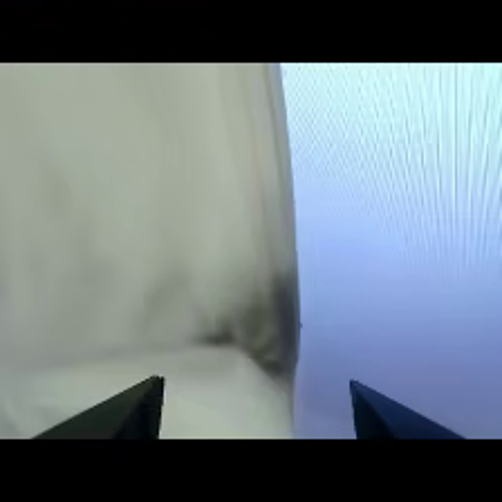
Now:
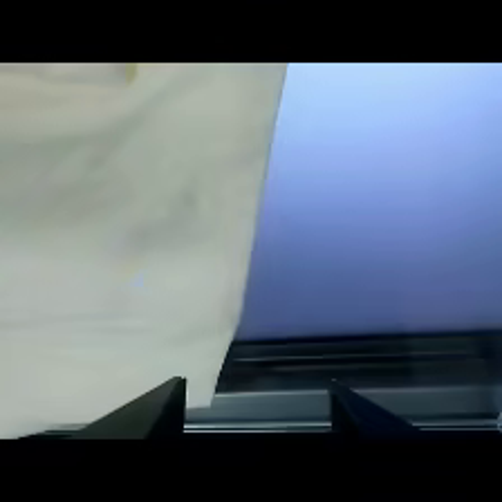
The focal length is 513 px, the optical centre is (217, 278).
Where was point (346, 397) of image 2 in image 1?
on the gripper
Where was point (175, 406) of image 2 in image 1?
on the gripper
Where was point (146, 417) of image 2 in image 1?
on the gripper
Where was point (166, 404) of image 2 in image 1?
on the gripper
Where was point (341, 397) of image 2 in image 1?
on the gripper
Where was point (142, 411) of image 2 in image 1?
on the gripper
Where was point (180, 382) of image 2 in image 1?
on the gripper
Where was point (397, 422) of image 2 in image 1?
on the gripper
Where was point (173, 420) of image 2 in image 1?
on the gripper
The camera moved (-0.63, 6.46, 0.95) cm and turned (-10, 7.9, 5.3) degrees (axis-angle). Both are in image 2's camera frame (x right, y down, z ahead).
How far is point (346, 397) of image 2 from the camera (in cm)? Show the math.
Same point in image 1: it moves with the camera, so can't triangulate
Estimated depth ≈ 14.4 cm
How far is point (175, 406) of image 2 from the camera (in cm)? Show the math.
Same point in image 1: it moves with the camera, so can't triangulate
Estimated depth ≈ 14.8 cm
